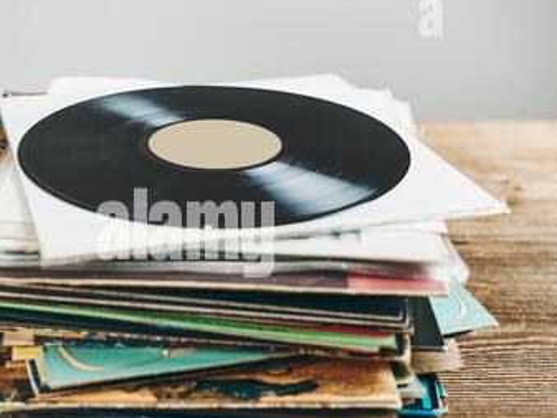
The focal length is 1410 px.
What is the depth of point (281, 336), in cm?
99.2
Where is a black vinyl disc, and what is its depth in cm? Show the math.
Position in the image: (283, 179)
Opposite edges: (19, 149), (409, 156)
Apparent size = sqrt((409 - 19)**2 + (156 - 149)**2) = 390 px
Real size ~ 30.5 cm
Depth = focal length * real size / apparent size = 1410 * 30.5 / 390 = 110.3 cm
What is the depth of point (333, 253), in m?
0.970
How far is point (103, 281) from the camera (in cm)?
96.1
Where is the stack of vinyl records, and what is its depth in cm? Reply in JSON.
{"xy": [200, 260], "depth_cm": 97.2}
